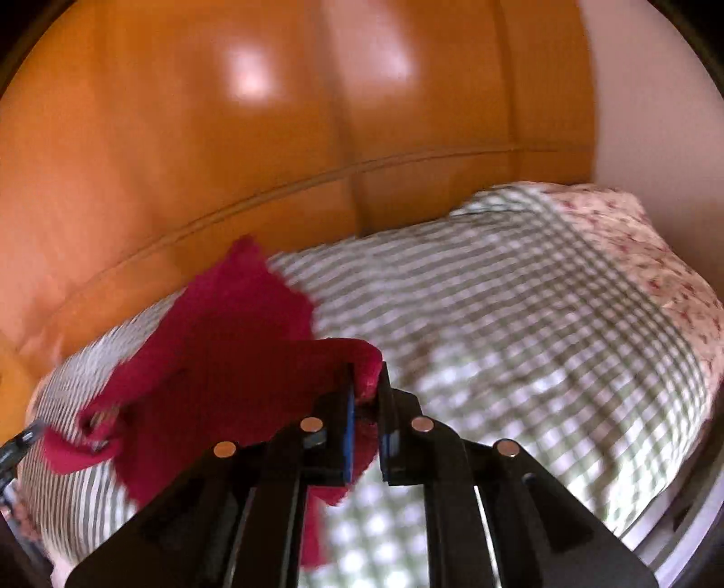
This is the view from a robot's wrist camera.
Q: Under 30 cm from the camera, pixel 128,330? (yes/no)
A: No.
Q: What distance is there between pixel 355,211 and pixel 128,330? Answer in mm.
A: The distance is about 601 mm.
